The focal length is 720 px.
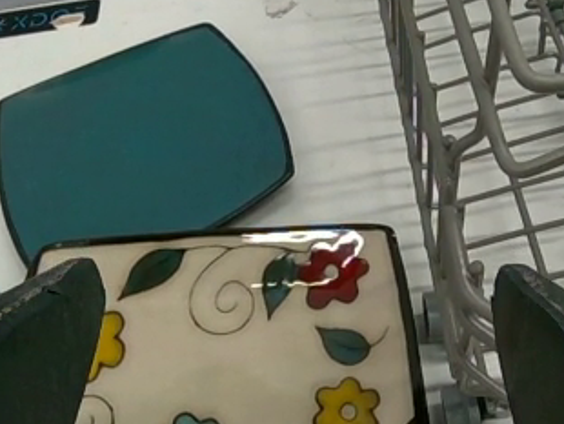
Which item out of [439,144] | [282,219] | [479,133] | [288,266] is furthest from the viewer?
[282,219]

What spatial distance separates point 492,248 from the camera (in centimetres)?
40.2

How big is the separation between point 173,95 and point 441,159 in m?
0.277

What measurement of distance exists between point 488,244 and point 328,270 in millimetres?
93

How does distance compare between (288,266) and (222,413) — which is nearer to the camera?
(222,413)

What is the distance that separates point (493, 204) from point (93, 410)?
0.250m

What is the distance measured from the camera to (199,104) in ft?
1.609

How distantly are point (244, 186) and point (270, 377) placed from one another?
0.413ft

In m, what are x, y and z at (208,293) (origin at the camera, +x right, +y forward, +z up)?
(-0.040, 0.396, -0.045)

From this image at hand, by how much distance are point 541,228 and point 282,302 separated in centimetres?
15.3

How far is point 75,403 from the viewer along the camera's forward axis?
0.140m

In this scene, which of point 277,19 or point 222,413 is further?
point 277,19

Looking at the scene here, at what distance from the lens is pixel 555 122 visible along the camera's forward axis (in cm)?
44.4

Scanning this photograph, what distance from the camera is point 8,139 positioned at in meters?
0.495

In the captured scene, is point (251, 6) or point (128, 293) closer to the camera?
point (128, 293)

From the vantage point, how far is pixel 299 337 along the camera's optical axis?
1.241 feet

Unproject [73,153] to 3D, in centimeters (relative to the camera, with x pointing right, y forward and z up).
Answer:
(-13.8, 48.1, 3.9)

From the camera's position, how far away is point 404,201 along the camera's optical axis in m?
0.437

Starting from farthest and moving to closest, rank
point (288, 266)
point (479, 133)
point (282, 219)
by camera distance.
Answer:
point (282, 219) > point (288, 266) > point (479, 133)

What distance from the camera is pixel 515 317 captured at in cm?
13.0

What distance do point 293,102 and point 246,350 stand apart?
196 millimetres

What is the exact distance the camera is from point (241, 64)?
0.505m

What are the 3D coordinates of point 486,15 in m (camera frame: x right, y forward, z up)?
(0.147, 0.502, 0.141)
